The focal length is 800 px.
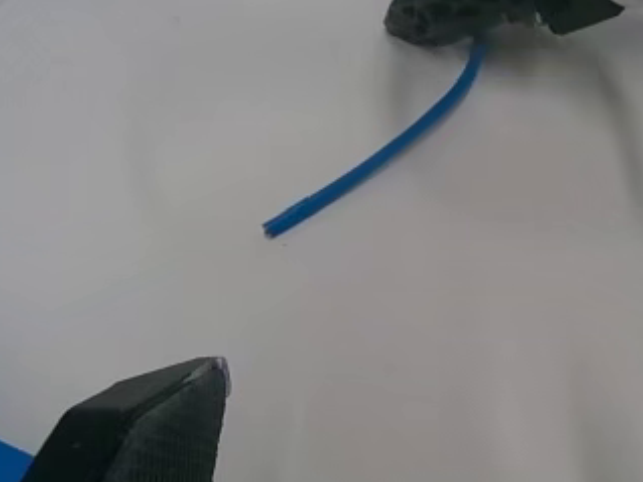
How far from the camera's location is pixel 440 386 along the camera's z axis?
225 millimetres

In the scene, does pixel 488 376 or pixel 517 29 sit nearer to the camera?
pixel 488 376

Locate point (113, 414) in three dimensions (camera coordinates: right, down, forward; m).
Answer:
(-0.019, 0.016, 0.077)

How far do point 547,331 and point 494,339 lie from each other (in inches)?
0.62

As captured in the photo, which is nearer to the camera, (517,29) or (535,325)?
(535,325)

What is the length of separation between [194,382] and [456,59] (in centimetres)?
27.7

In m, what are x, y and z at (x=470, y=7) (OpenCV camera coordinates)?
(0.060, -0.094, 0.322)

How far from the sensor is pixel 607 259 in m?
0.247

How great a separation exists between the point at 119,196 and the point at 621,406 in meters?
0.207

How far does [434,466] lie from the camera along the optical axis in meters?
0.206

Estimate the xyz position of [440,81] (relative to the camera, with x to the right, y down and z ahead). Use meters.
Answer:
(0.050, -0.066, 0.334)

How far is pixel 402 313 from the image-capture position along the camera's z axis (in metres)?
0.248

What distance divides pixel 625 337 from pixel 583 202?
0.062 m

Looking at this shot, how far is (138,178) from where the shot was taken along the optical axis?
0.329 m

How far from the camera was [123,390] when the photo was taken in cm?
8.8

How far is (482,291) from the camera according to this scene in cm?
24.8

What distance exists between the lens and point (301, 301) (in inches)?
10.26

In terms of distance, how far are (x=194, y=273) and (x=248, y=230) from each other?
0.98 inches

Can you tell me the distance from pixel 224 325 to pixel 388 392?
6.3cm

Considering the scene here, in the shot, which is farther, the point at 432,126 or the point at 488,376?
the point at 432,126

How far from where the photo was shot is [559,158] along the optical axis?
0.285 metres
